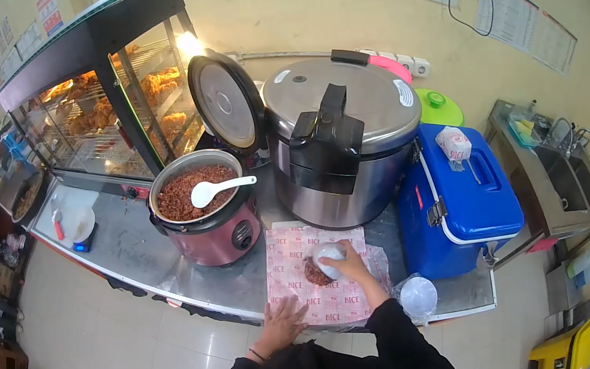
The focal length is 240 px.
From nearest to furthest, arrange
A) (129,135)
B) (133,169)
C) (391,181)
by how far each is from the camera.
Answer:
(129,135) < (391,181) < (133,169)

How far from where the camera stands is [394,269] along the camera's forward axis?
58.0 cm

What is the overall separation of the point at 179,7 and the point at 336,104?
555 mm

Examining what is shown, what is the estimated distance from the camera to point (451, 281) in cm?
51.2

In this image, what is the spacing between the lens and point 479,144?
0.46m

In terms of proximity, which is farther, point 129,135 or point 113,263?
point 113,263

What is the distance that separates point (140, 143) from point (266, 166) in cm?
41.9

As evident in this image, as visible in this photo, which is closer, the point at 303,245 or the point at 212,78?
the point at 212,78

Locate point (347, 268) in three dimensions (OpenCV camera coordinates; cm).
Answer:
(11.2, 17.8, 48.2)

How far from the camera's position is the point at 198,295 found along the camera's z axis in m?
0.54

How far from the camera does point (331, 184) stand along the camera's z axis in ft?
1.74

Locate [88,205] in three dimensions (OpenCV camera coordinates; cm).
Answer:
(-82.8, 8.6, 70.3)

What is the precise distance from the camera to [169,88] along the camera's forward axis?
578mm

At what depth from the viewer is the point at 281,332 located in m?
0.44

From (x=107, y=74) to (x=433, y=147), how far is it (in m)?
0.71

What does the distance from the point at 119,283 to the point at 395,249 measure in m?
1.54

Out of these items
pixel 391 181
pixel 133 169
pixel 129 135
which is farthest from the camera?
pixel 133 169

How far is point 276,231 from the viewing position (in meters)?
0.67

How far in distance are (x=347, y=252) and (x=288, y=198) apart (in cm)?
24.5

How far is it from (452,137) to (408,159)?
13.6 centimetres

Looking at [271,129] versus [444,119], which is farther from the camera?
[444,119]

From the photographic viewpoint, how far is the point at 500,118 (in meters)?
0.91

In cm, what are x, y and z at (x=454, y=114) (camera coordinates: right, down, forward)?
(49.7, -21.3, 60.4)
